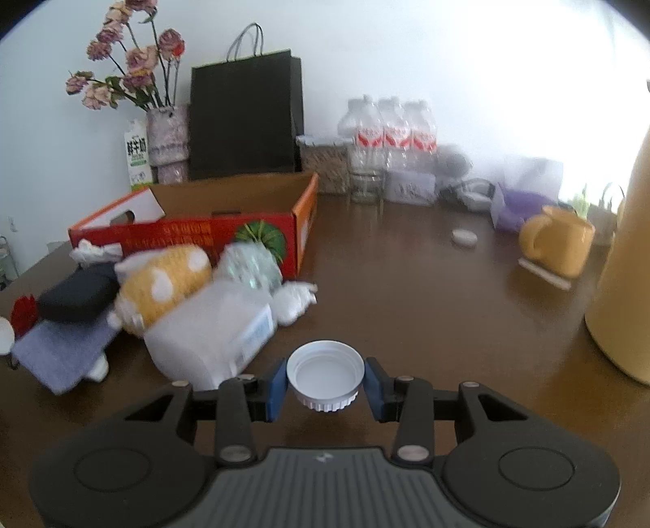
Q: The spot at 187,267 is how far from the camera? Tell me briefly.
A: The spot at 187,267 is at a depth of 9.4 inches.
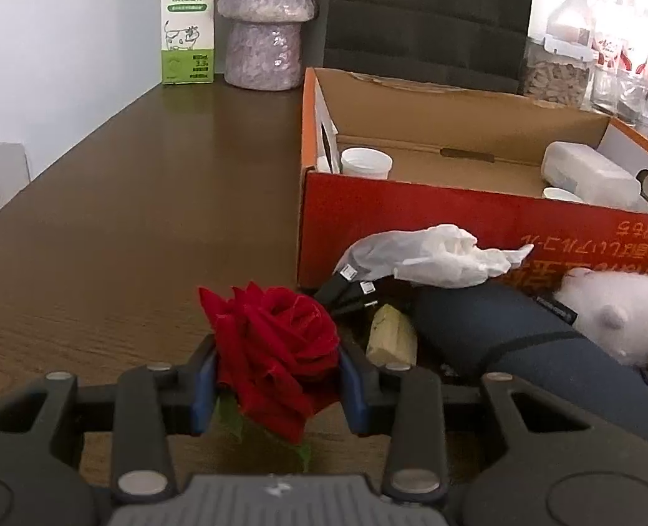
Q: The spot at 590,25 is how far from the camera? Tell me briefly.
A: The spot at 590,25 is at a depth of 21.9 inches.
